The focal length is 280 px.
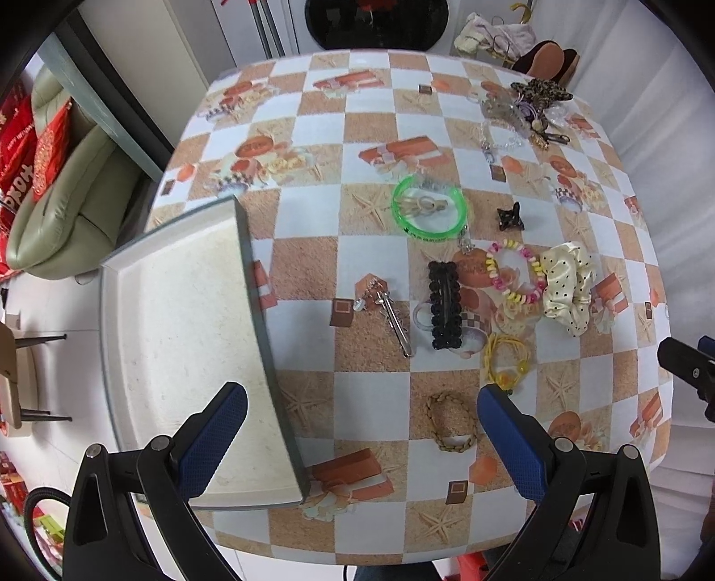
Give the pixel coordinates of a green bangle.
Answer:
(428, 208)

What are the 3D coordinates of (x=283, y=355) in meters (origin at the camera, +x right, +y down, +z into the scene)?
(-0.070, 0.045, 0.242)

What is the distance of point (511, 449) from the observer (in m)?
0.07

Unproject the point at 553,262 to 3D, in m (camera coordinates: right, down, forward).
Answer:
(0.195, -0.044, 0.228)

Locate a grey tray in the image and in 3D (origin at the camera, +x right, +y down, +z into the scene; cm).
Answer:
(187, 339), at (-17.6, 3.4, 24.0)

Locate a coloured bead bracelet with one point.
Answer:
(515,270)

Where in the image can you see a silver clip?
(393, 315)

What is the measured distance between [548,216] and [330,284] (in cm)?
27.2

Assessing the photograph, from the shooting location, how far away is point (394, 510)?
20.6cm

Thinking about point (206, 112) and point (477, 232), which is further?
point (206, 112)

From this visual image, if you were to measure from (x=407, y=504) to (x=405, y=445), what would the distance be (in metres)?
0.06

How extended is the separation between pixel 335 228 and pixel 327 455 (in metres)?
0.22

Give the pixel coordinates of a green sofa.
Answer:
(67,188)

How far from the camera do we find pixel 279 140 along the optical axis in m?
0.30

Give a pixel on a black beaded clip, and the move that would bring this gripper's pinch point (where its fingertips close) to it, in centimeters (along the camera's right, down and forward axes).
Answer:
(444, 305), offset (7.5, -3.5, 10.8)

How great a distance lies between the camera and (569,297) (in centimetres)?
20.2

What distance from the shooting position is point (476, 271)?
254 mm

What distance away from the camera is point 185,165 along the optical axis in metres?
0.29

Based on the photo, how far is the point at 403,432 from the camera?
0.23m

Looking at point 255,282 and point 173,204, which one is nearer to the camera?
point 255,282

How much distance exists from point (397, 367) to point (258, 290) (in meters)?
0.15

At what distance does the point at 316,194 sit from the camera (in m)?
0.28

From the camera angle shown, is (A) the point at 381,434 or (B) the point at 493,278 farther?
(B) the point at 493,278
